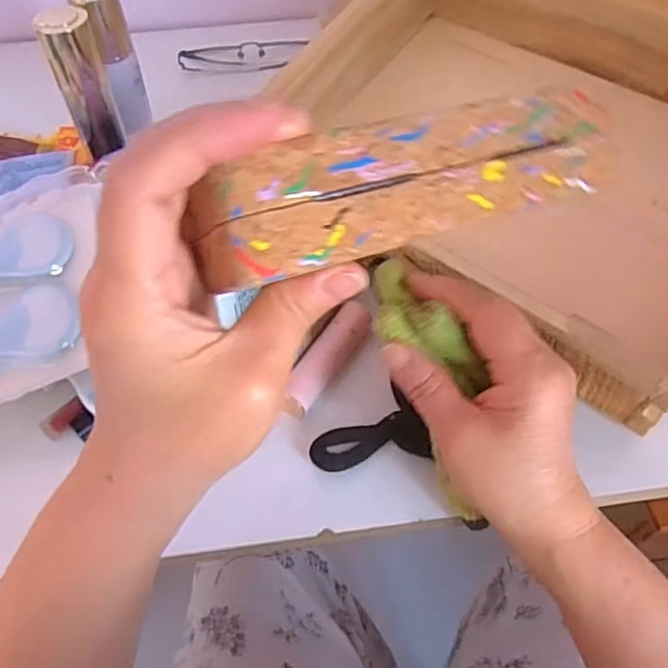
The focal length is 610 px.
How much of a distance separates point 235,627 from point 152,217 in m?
0.47

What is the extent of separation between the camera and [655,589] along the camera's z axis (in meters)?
0.27

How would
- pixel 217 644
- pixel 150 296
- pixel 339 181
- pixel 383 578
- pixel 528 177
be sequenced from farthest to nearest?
pixel 383 578
pixel 217 644
pixel 528 177
pixel 339 181
pixel 150 296

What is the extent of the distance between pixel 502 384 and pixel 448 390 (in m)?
0.03

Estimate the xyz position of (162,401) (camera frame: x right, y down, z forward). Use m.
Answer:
(-0.053, 0.021, 0.190)

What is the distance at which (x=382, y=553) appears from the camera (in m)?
0.97

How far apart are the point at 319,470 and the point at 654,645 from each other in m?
0.17

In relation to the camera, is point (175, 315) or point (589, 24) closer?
point (175, 315)

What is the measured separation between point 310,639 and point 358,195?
0.47 meters

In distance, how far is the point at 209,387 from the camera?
18.9cm

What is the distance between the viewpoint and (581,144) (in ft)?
0.77

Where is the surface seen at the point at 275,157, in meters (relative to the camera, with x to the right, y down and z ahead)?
(-0.018, -0.054, 0.186)

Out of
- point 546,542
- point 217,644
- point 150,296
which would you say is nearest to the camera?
point 150,296

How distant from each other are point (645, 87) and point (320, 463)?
0.35 metres

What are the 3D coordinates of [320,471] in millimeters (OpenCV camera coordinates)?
(-8, 77, 343)

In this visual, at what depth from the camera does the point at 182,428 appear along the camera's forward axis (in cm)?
19.3

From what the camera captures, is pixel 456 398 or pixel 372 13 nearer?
pixel 456 398

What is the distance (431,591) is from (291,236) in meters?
0.89

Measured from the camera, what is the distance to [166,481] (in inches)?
7.96

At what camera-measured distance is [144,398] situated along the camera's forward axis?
19.1 centimetres

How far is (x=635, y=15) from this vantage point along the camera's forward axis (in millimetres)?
404

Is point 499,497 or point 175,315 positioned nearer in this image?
point 175,315

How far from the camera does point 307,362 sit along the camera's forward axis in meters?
0.36
